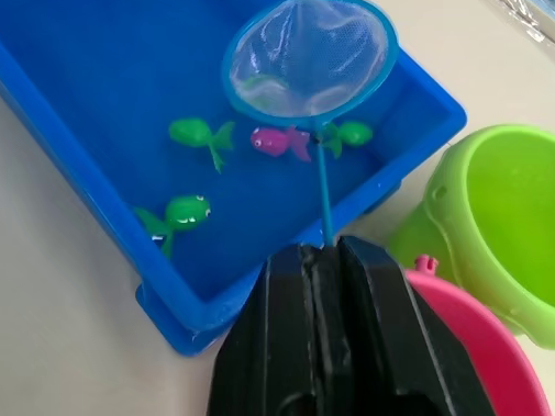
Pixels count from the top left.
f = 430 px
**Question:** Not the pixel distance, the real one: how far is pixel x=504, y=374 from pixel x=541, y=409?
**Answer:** 16 mm

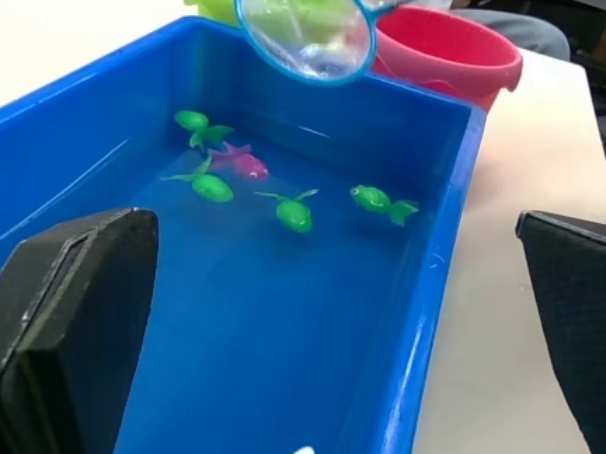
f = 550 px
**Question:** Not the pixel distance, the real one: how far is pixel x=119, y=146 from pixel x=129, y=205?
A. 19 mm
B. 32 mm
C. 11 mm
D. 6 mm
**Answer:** B

